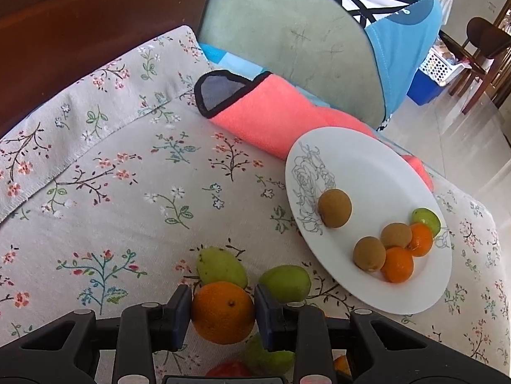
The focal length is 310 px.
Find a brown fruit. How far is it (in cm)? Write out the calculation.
Pixel: (334, 208)
Edge pixels: (334, 188), (334, 227)
Size in pixels = 227 − 188 = 39 px
True size ≈ 3.1 cm
Distance = focal length × true size ÷ size in pixels = 310 × 3.1 ÷ 39 = 24.6 cm
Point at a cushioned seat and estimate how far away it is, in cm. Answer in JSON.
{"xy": [265, 13], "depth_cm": 37.1}
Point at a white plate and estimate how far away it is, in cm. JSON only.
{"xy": [383, 187], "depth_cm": 30.2}
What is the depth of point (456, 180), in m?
1.112
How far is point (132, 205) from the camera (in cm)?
21.9
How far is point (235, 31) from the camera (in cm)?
40.7
